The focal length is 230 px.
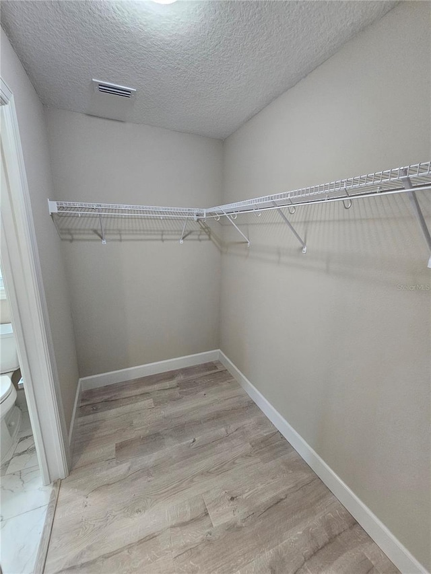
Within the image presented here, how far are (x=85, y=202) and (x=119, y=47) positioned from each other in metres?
1.06

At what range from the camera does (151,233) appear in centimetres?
212

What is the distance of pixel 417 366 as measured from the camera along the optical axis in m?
0.92

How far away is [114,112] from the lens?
1715 mm

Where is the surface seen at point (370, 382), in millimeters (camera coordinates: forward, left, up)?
(1104, -753, -466)

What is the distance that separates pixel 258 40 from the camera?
1.08 m

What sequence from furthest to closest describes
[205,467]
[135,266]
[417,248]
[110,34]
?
1. [135,266]
2. [205,467]
3. [110,34]
4. [417,248]

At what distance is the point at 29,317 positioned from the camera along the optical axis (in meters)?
1.16

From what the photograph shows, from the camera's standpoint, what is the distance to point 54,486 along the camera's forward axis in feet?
4.41

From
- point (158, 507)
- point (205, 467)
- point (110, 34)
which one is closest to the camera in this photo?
point (110, 34)

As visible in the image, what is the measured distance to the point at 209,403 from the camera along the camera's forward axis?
79.7 inches

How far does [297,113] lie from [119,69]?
1.06 m

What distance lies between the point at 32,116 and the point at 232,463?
8.18ft

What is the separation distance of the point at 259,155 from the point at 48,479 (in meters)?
2.57

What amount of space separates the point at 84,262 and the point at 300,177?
5.87 ft

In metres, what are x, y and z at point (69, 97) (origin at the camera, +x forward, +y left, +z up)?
(1.53, 0.99, 1.28)

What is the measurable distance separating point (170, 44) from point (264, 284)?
4.91 feet

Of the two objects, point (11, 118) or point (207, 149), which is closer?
point (11, 118)

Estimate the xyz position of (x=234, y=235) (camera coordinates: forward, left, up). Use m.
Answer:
(2.16, -0.18, 0.49)

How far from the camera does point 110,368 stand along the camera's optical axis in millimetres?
2211

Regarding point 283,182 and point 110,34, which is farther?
point 283,182

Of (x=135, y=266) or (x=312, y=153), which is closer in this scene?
(x=312, y=153)

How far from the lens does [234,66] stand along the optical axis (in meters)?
1.25
